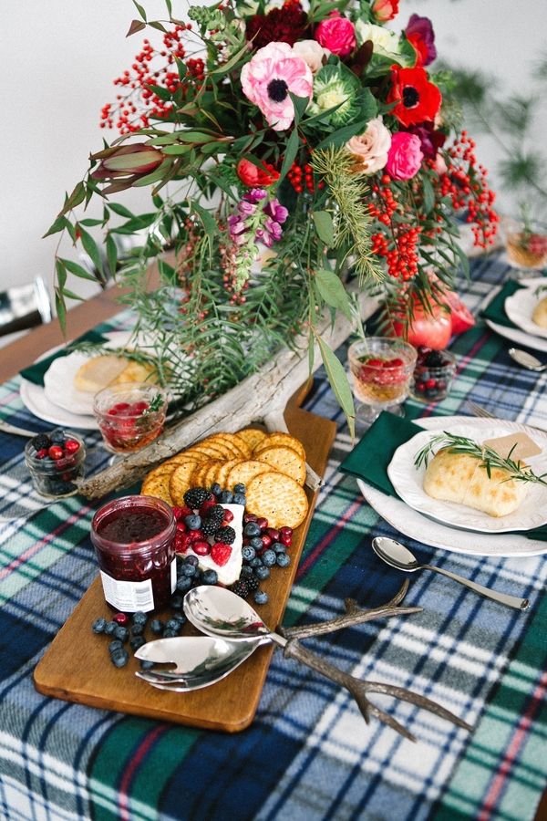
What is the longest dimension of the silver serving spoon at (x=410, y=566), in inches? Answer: Somewhere around 6.5 inches.
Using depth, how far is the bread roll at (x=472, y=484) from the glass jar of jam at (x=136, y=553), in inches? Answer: Around 14.1 inches.
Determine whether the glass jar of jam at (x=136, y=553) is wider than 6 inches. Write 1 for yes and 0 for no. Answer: 0
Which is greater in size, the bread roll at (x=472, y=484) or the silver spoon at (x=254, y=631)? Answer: The bigger one is the silver spoon.
